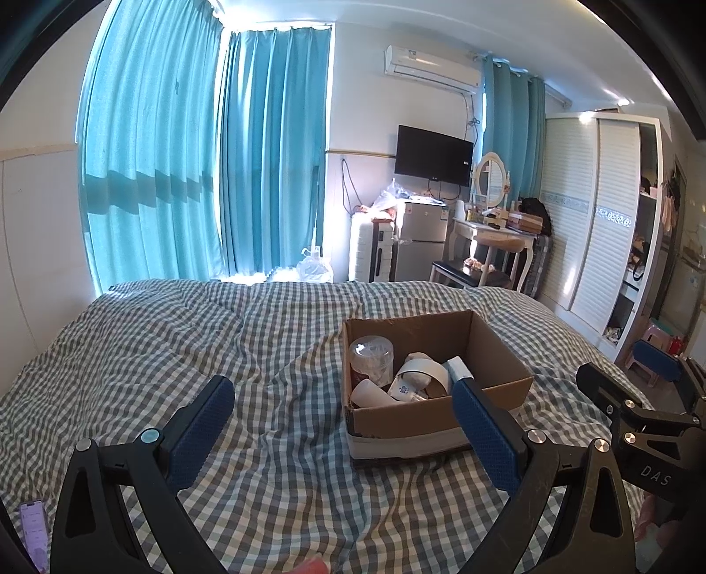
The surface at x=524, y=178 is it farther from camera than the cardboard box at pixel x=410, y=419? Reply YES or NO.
YES

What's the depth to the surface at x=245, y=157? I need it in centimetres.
Looks like 196.1 centimetres.

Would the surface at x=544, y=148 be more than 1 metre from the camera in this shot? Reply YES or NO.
YES

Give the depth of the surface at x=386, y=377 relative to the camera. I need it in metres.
The surface at x=386, y=377 sits about 0.368 metres away.

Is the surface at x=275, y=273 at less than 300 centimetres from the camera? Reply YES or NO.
YES

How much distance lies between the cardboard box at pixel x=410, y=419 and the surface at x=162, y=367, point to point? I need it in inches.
~13.9 inches

